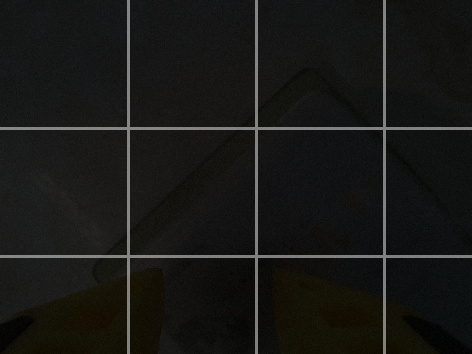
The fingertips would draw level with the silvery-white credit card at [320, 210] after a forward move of 0.015 m.
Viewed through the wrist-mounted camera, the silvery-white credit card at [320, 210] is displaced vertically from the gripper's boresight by 0.016 m up.
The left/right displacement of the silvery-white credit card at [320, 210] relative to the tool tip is 0.033 m to the right.
